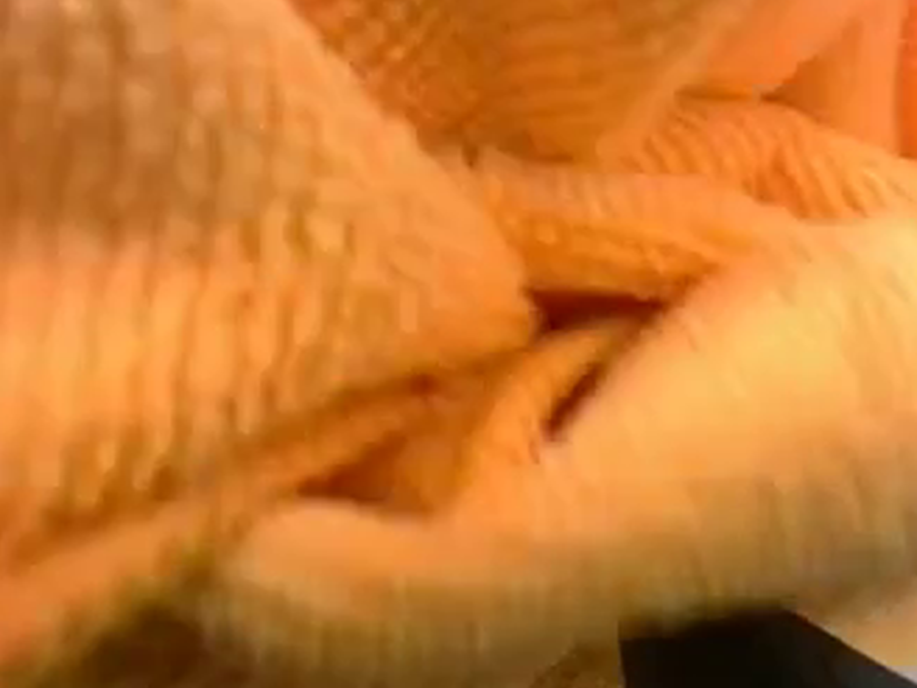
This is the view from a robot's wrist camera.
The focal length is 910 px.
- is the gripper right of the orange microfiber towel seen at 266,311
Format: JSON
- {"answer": true}
